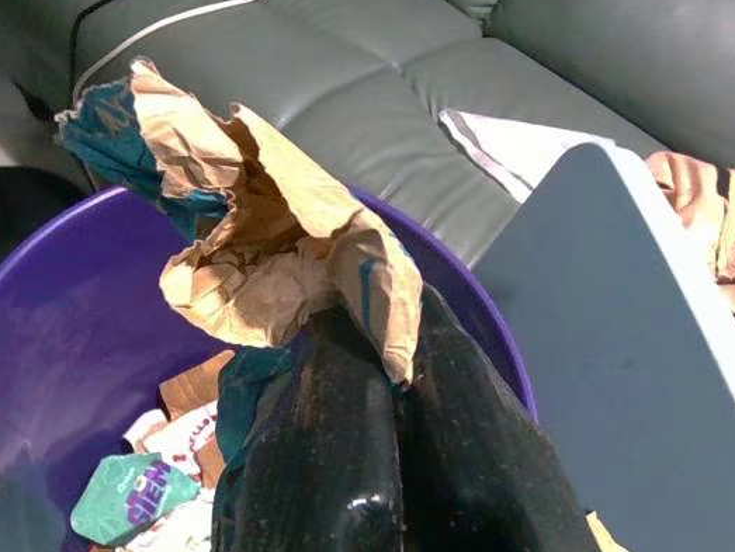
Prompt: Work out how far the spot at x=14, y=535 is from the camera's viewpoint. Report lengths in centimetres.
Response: About 27.5 centimetres

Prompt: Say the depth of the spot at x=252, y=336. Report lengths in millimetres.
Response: About 91 millimetres

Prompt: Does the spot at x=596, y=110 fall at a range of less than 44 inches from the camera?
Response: Yes

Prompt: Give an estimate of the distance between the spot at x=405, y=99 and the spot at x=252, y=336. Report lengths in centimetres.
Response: About 63.4 centimetres

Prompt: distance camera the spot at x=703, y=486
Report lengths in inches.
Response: About 11.0 inches

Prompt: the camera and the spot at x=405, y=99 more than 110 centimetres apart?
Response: No

